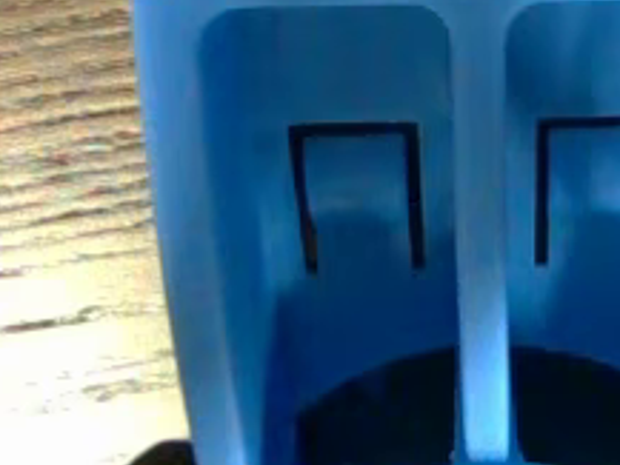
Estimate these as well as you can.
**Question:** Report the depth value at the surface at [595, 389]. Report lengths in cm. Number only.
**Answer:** 9.1

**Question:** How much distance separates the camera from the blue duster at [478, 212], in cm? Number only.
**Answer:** 7.2

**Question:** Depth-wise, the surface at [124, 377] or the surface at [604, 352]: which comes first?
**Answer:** surface at [604, 352]

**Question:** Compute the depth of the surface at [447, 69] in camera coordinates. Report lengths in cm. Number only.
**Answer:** 7.9

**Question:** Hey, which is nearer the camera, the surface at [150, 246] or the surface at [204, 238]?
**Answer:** surface at [204, 238]

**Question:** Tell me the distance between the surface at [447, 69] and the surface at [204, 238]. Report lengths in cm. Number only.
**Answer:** 2.5

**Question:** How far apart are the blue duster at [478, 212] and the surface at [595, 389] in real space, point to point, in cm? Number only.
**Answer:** 2.9

